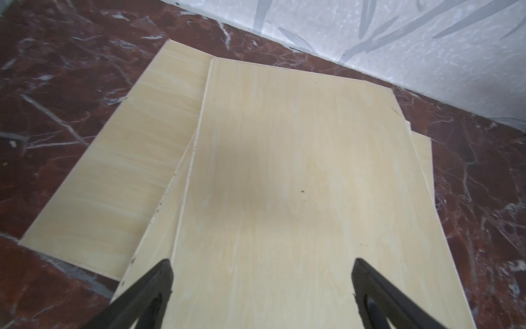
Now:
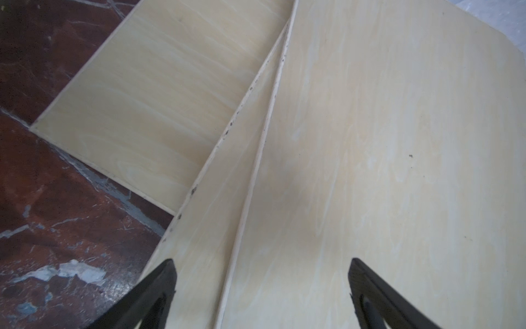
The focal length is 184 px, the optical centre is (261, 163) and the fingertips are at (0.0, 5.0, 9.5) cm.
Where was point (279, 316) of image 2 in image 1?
out of view
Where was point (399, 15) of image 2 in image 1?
[280, 95]
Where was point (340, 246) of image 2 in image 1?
[250, 277]
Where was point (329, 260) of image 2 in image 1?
[241, 291]
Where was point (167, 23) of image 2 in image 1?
[117, 143]
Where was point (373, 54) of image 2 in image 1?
[263, 126]
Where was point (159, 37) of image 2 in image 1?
[112, 153]
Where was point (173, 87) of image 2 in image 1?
[123, 186]
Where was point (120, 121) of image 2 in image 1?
[85, 220]
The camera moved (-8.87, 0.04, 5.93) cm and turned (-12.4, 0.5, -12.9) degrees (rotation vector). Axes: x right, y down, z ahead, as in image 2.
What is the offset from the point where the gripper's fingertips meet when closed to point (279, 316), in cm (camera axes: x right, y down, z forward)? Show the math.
In image 1: out of view, so can't triangulate
Depth ≈ 12.1 cm
Right of the camera ≈ 1.2 cm
Down from the camera ≈ 9.4 cm
From the fingertips = (right, down, depth) − fingertips = (1.2, 9.4, 12.1) − (0.0, 5.0, 9.5) = (1.2, 4.4, 2.6) cm
Between the fingers? no
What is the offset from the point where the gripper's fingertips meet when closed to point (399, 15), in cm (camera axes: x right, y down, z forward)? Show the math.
In image 1: (280, 95)
Lens distortion: small
Corrected for the turn = (280, 95) rotated by (12.4, -0.5, 12.9) degrees = (301, 52)
Parallax in x = 301 − 399 = -98 px
Pixels from centre = 301 − 261 = 40 px
Depth = (focal length × move right − pixels from centre × move ahead) / parallax = (184 × (-8.87) − 40 × 5.93) / (-98) = (-1632.08 − 237.2) / (-98) = -1869.28 / (-98) = 19.1 cm
Right of the camera ≈ 14.3 cm
Down from the camera ≈ -14.4 cm
From the fingertips = (right, down, depth) − fingertips = (14.3, -14.4, 19.1) − (0.0, 5.0, 9.5) = (14.3, -19.4, 9.6) cm
Between the fingers? no
